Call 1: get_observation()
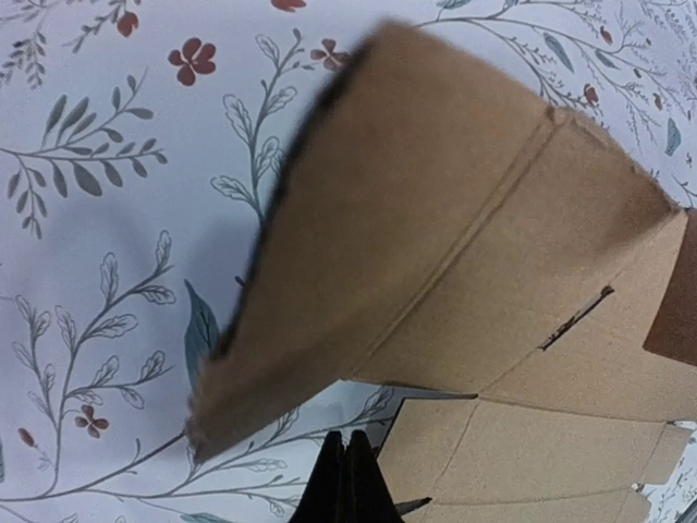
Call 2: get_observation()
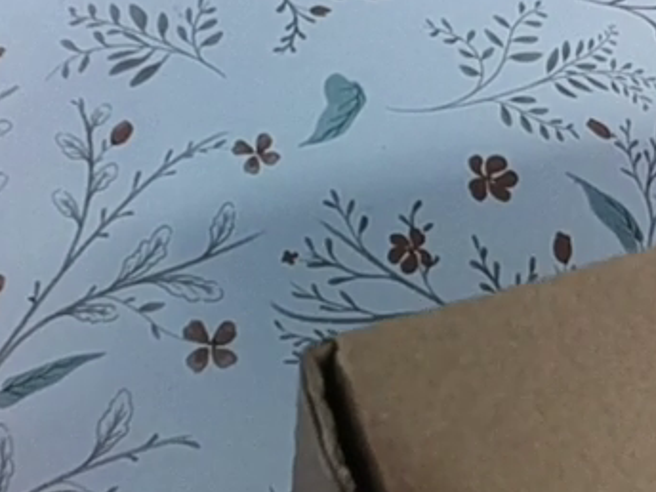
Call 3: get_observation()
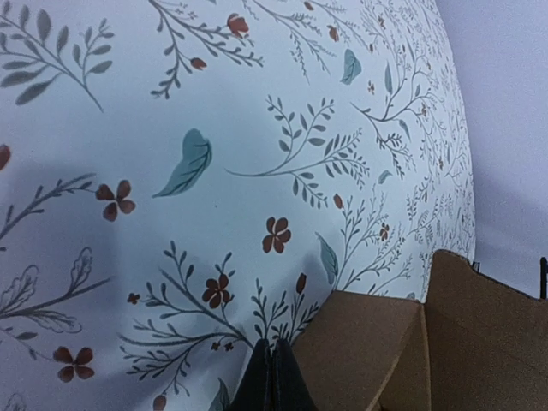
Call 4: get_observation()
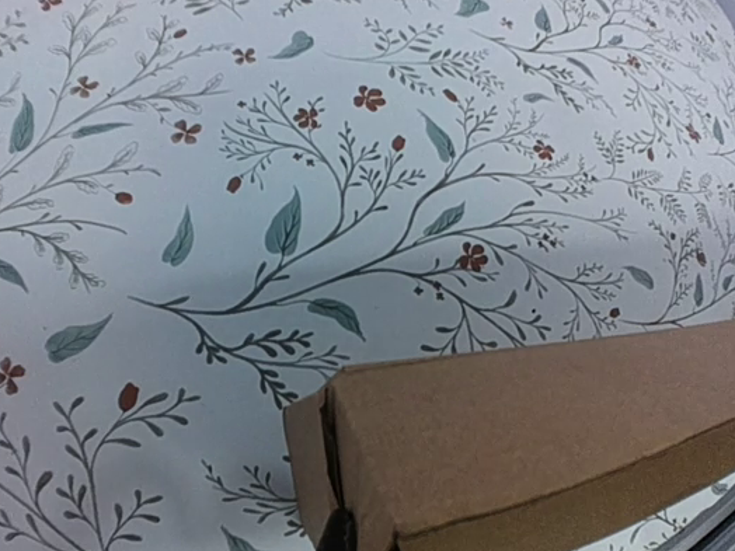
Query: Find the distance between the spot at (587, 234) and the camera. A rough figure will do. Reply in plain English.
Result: The spot at (587, 234) is at a depth of 25 centimeters.
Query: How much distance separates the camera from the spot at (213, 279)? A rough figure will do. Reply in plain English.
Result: The spot at (213, 279) sits 19 centimeters from the camera.
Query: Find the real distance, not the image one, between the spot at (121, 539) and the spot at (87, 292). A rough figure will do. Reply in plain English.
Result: Between the spot at (121, 539) and the spot at (87, 292), the distance is 10 centimeters.
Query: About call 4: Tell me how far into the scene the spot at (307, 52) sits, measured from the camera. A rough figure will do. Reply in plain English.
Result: Measured from the camera, the spot at (307, 52) is 23 centimeters away.
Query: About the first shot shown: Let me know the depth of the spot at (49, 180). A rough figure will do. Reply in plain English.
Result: The spot at (49, 180) has a depth from the camera of 9 centimeters.
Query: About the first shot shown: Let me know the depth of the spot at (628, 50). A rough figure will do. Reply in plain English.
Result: The spot at (628, 50) has a depth from the camera of 15 centimeters.
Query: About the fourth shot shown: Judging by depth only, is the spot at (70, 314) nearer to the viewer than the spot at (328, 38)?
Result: Yes.
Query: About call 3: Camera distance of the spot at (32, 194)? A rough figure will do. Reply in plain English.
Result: The camera sees the spot at (32, 194) at a depth of 6 centimeters.
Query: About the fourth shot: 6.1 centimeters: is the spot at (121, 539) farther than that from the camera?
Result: Yes.
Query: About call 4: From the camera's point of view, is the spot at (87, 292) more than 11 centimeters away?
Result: Yes.
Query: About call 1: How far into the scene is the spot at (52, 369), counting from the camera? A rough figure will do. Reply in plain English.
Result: From the lens, the spot at (52, 369) is about 9 centimeters away.
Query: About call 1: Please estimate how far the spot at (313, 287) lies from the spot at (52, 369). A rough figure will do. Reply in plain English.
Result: The 3D distance between the spot at (313, 287) and the spot at (52, 369) comes to 9 centimeters.
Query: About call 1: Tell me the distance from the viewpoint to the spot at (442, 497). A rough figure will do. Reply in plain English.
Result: Looking through the camera, the spot at (442, 497) is about 12 centimeters away.
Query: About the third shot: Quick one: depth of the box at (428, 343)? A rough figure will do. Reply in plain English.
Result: The box at (428, 343) has a depth from the camera of 12 centimeters.
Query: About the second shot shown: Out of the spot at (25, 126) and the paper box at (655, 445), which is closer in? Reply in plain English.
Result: In the comparison between the spot at (25, 126) and the paper box at (655, 445), the closer to the camera is the paper box at (655, 445).
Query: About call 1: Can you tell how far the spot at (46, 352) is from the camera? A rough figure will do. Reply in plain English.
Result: Seen from the camera, the spot at (46, 352) lies at a depth of 9 centimeters.
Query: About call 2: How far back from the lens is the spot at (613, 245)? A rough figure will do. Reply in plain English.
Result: The spot at (613, 245) has a depth from the camera of 18 centimeters.
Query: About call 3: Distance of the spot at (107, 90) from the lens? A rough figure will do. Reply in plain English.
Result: Along the camera's viewing axis, the spot at (107, 90) is 8 centimeters out.
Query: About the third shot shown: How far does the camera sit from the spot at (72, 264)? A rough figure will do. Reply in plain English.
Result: From the lens, the spot at (72, 264) is about 7 centimeters away.
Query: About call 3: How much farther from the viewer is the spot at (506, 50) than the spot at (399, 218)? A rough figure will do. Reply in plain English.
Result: The camera's distance to the spot at (506, 50) is greater than its distance to the spot at (399, 218) by 19 centimeters.
